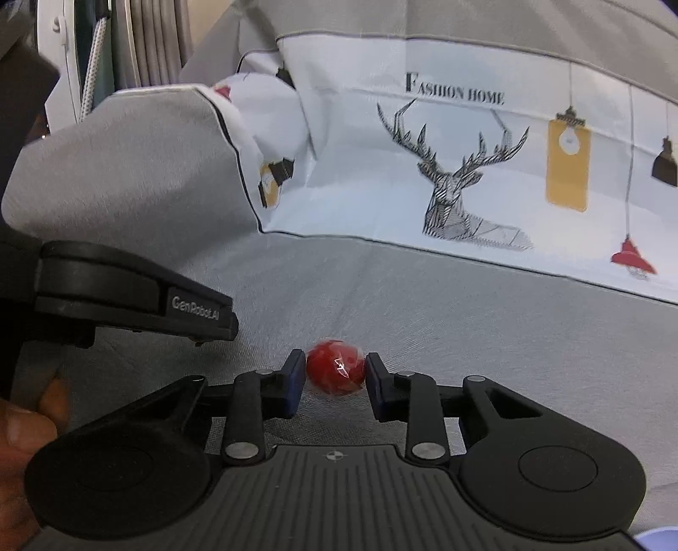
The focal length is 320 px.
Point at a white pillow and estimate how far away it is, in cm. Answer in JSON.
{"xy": [466, 170], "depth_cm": 34.6}
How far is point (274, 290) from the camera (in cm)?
26.2
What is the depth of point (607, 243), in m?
0.28
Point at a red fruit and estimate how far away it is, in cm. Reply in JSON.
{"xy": [335, 372], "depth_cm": 13.7}
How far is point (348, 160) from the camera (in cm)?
37.9
